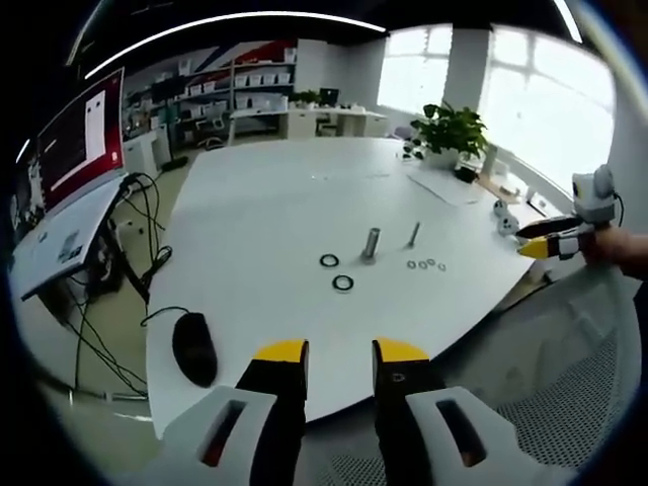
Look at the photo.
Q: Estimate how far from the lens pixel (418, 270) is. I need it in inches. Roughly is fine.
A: The depth is 15 inches.
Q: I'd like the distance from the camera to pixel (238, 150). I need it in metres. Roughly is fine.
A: About 0.90 metres.
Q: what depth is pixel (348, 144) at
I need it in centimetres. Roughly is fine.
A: Maybe 107 centimetres.
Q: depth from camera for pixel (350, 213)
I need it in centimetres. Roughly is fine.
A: I'd say 52 centimetres.
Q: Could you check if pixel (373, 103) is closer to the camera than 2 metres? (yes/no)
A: No.
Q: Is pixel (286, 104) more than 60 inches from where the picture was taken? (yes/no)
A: Yes.
